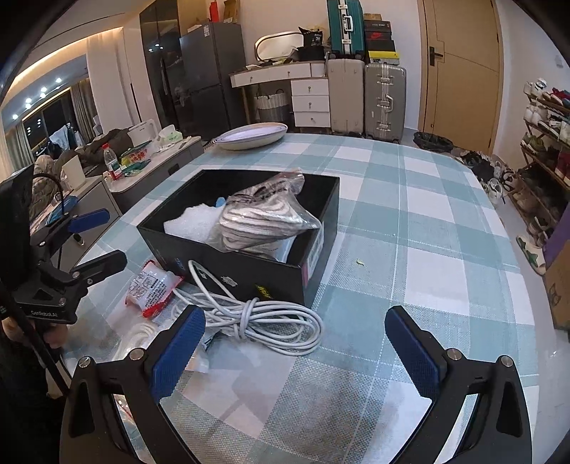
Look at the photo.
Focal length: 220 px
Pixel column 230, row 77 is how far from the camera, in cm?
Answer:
166.1 centimeters
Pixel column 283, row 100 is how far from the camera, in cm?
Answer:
179.5 centimeters
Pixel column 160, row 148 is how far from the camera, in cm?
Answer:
102.1 centimeters
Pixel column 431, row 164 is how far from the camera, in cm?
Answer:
39.3 centimeters
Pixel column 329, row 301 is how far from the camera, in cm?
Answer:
19.4 centimeters
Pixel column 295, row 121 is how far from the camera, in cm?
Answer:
184.7 centimeters
